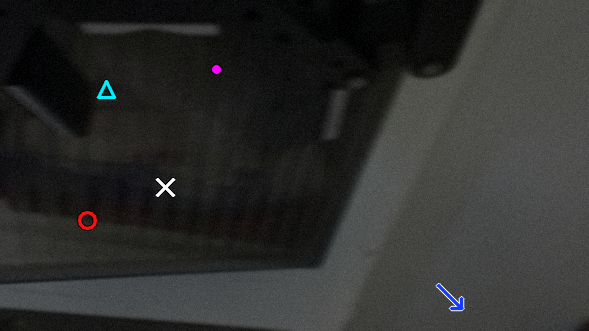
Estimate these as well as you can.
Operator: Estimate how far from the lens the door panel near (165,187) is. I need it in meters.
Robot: 0.220 metres
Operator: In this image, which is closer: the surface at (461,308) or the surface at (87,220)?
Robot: the surface at (87,220)
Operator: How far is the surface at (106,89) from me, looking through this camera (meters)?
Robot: 0.187 metres
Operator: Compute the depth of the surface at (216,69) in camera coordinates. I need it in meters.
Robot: 0.189 metres
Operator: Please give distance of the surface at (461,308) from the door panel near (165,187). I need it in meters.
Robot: 0.747 metres
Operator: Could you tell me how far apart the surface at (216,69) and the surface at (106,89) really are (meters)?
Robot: 0.051 metres
